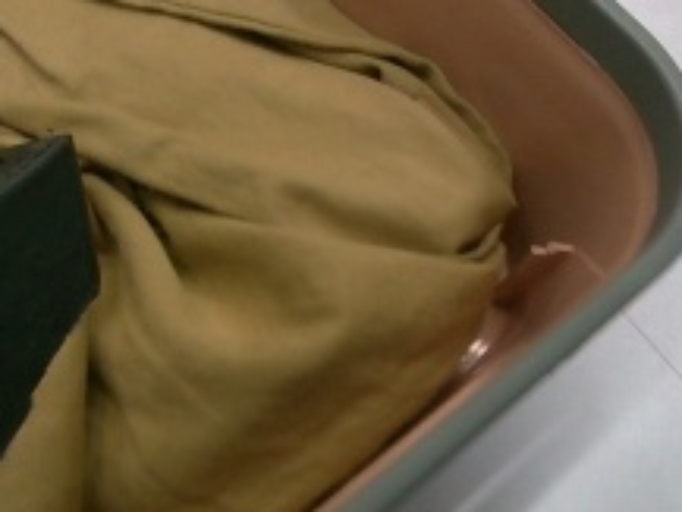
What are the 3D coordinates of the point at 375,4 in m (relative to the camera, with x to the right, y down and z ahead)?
(0.010, -0.071, 0.190)

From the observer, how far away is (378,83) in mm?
166

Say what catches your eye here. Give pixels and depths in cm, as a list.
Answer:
- garment (243, 237): 14.1 cm

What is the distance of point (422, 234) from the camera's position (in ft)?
0.473

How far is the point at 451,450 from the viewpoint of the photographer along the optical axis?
95 mm

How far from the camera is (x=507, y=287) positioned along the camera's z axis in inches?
6.78

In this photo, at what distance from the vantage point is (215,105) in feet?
0.527

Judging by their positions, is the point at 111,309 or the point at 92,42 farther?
the point at 92,42

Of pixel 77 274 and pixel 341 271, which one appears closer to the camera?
pixel 77 274

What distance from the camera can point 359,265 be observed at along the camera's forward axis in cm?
13.5

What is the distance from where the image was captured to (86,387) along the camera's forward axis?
0.140 m

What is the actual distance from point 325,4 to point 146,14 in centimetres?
4.9

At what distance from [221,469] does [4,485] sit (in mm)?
36

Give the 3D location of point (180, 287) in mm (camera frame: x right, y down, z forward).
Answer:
(-32, 6, 142)

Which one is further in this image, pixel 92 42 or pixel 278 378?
pixel 92 42

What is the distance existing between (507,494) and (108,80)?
0.145 metres

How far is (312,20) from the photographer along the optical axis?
18.3 cm

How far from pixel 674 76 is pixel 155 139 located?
0.108 m
